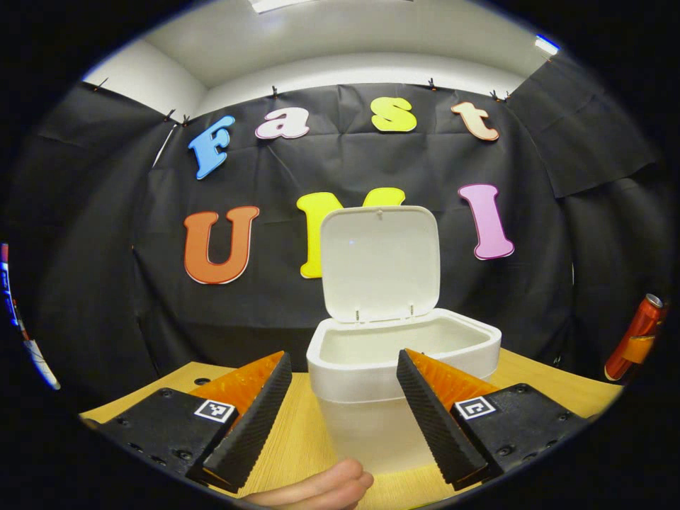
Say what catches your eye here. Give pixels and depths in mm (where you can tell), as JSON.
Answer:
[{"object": "white plastic desktop garbage bin", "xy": [363, 381], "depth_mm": 145}, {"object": "light wooden desktop", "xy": [300, 439]}]

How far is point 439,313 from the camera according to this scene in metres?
0.307

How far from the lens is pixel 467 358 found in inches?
5.83

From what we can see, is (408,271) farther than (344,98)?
No

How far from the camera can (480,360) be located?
0.483 feet

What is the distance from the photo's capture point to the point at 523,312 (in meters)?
0.567

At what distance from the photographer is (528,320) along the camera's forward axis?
21.60 inches

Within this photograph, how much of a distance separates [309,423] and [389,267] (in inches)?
14.90

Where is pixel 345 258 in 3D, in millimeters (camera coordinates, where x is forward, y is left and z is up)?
(329, -8, -5)

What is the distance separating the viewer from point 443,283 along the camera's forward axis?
0.640 meters

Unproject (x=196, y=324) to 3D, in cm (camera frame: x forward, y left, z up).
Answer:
(59.7, 46.9, -24.9)

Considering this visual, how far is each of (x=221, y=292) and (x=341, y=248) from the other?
494mm

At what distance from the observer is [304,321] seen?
612 millimetres

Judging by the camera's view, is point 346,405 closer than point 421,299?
Yes

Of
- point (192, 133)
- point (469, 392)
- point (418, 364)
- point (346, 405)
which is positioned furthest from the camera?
point (192, 133)

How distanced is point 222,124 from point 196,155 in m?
0.201

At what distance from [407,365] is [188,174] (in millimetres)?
974

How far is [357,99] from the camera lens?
0.772 metres
